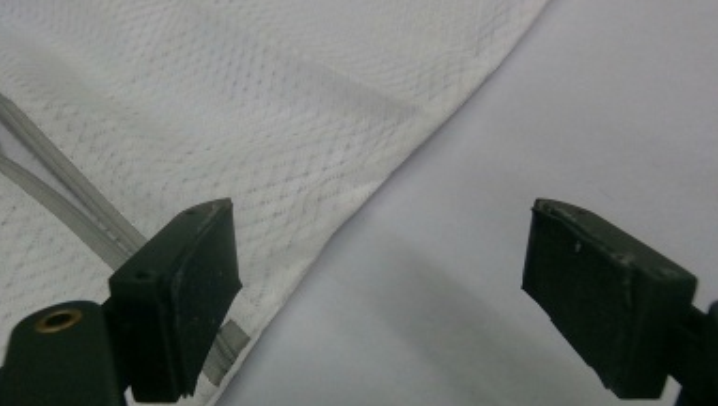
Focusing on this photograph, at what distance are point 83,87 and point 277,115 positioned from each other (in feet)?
0.338

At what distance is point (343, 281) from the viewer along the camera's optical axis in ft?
0.456

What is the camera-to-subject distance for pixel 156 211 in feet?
0.528

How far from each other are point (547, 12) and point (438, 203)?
0.115 meters

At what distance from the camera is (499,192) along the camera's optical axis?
155 millimetres

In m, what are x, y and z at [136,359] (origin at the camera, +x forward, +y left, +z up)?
(0.068, 0.038, -0.027)

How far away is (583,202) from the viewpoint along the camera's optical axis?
147 mm

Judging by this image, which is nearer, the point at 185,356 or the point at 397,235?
the point at 185,356

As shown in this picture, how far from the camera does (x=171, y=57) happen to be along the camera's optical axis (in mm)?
205

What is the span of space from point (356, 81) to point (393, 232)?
7.7 centimetres

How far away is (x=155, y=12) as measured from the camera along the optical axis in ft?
0.733

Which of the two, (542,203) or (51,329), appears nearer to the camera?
(51,329)

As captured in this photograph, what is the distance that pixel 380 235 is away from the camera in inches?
5.71

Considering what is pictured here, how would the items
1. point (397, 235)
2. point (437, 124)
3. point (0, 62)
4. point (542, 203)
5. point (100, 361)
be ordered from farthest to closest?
1. point (0, 62)
2. point (437, 124)
3. point (397, 235)
4. point (542, 203)
5. point (100, 361)

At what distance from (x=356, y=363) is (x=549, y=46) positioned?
0.160 m

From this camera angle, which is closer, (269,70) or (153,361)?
(153,361)

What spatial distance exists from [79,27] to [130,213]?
13.6 centimetres

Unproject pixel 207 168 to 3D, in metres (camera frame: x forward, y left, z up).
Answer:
(0.168, 0.062, 0.014)

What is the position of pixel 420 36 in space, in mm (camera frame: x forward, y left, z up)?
(195, -29, 79)

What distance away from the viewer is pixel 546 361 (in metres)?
0.120

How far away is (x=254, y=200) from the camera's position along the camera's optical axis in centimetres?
15.7

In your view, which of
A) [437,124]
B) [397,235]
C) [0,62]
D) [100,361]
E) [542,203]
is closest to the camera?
[100,361]

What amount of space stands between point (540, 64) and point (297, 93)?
0.355 feet
